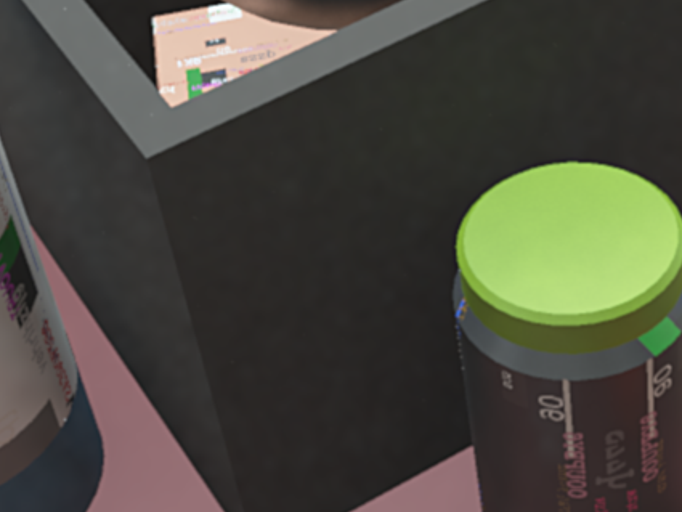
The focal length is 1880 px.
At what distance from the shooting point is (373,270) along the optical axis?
529 millimetres

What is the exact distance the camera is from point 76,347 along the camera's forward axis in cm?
65.7

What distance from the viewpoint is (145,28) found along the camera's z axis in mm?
678

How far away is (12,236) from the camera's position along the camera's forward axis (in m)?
0.532

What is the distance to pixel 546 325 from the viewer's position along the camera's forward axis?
0.472 metres

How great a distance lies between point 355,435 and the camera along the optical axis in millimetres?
569

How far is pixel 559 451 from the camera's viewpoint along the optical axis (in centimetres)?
50.3

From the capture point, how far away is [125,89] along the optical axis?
48.3cm

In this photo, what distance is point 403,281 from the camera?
539mm
